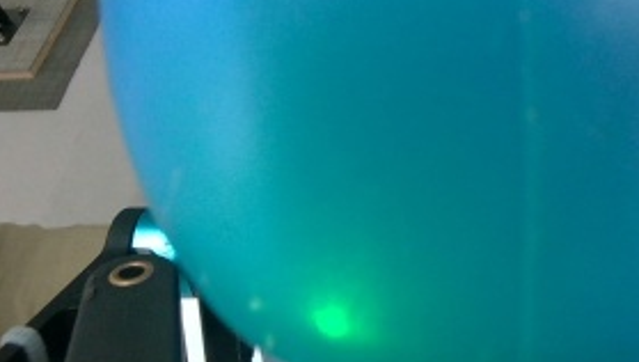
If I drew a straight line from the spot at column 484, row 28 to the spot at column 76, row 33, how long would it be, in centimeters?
150.9 cm
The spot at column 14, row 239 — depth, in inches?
16.6 in
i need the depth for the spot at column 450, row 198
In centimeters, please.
4.9 cm
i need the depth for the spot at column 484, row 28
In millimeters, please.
44 mm
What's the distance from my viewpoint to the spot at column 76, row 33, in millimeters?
1340 mm
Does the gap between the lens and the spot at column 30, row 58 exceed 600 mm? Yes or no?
yes
